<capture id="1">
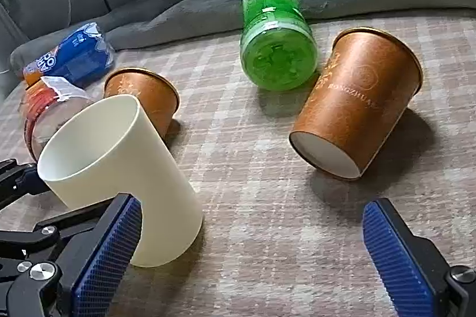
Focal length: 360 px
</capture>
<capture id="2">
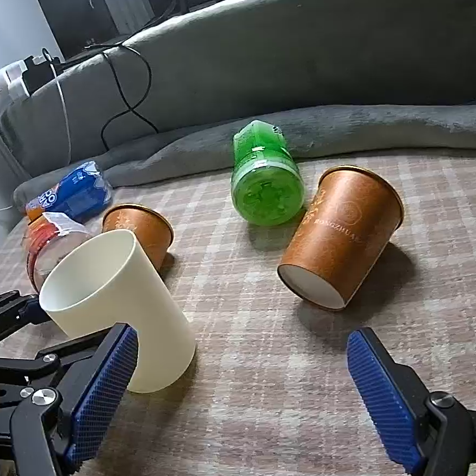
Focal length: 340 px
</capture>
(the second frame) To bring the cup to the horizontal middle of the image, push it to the left.
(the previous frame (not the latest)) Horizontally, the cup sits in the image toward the right.
